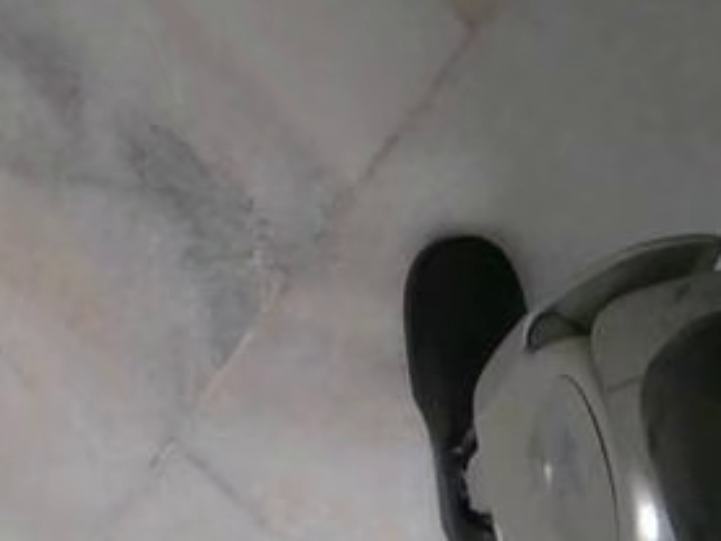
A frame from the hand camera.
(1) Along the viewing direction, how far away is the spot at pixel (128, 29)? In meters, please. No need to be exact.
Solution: It's about 0.59 meters away.
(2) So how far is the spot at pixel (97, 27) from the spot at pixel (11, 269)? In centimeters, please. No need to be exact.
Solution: They're about 15 centimeters apart.
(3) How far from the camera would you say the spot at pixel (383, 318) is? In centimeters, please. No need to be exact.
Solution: Approximately 61 centimeters.
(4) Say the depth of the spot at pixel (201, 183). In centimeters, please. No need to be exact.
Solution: Maybe 60 centimeters.
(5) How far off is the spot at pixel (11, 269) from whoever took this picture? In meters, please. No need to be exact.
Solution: 0.60 meters, roughly.
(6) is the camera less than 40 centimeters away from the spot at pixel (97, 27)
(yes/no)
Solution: No.
